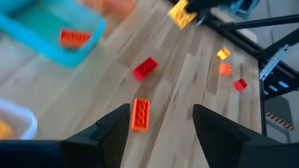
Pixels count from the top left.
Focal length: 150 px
The lateral and vertical move bringing the gripper in line with the orange-red block at <140, 113> is 3.2 centimeters to the left and 11.5 centimeters down.
Along the tool axis, the orange-red block at <140, 113> sits beyond the tool tip by 19.2 centimeters.
